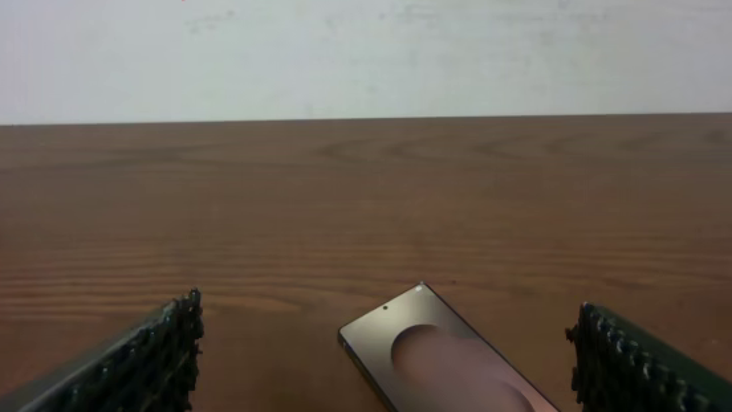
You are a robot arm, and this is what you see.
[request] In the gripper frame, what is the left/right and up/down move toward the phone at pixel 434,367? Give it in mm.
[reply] 24 to the right / 155 down
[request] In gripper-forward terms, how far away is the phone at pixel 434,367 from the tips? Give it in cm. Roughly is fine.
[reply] 12
